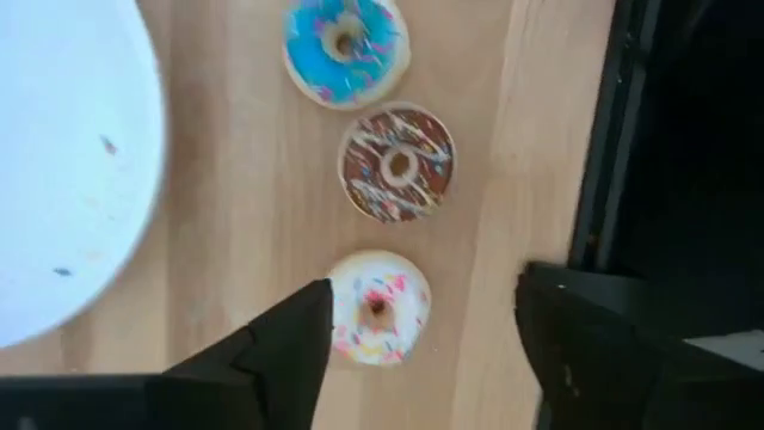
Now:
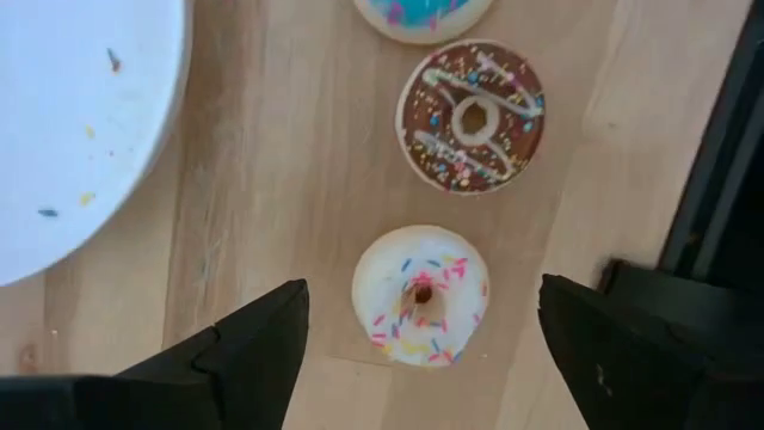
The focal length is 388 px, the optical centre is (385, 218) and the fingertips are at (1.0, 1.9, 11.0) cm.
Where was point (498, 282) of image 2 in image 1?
[437, 291]
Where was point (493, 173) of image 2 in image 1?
[417, 206]
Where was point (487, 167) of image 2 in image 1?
[411, 202]
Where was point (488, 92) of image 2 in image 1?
[407, 144]
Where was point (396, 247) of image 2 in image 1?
[351, 270]
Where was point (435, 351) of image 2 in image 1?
[389, 352]
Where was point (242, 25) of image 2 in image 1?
[209, 106]
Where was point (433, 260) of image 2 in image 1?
[378, 279]
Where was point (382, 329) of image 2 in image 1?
[345, 338]
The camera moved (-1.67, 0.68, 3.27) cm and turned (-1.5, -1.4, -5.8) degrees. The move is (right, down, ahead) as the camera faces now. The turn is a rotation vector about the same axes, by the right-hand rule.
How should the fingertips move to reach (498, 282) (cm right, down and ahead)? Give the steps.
Match in image 1: (437, 291)
Lens distortion: small
Corrected for the turn = (437, 291) rotated by (1.5, 1.4, 5.8) degrees = (439, 286)
Parallax in x = 439 − 498 = -59 px
Pixels from centre = 439 − 385 = 54 px
Depth = (focal length × move right − pixels from centre × move ahead) / parallax = (388 × (-1.67) − 54 × 3.27) / (-59) = (-647.96 − 176.58) / (-59) = -824.54 / (-59) = 14.0 cm
Right of the camera = (x − centre x) × depth / focal length = (498 − 385) × 14.0 / 388 = 4.1 cm
Down from the camera = (y − centre y) × depth / focal length = (282 − 218) × 14.0 / 388 = 2.3 cm
Offset = (right, down, depth) − fingertips = (4.1, 2.3, 14.0) − (1.0, 1.9, 11.0) = (3.1, 0.4, 3.0) cm
Between the fingers? no
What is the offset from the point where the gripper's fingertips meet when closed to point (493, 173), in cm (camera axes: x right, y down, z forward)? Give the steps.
Match in image 1: (417, 206)
Lens distortion: small
Corrected for the turn = (417, 206) rotated by (1.5, 1.4, 5.8) degrees = (428, 200)
Parallax in x = 428 − 493 = -65 px
Pixels from centre = 428 − 385 = 43 px
Depth = (focal length × move right − pixels from centre × move ahead) / parallax = (388 × (-1.67) − 43 × 3.27) / (-65) = (-647.96 − 140.61) / (-65) = -788.57 / (-65) = 12.1 cm
Right of the camera = (x − centre x) × depth / focal length = (493 − 385) × 12.1 / 388 = 3.4 cm
Down from the camera = (y − centre y) × depth / focal length = (173 − 218) × 12.1 / 388 = -1.4 cm
Offset = (right, down, depth) − fingertips = (3.4, -1.4, 12.1) − (1.0, 1.9, 11.0) = (2.4, -3.3, 1.1) cm
Between the fingers? no
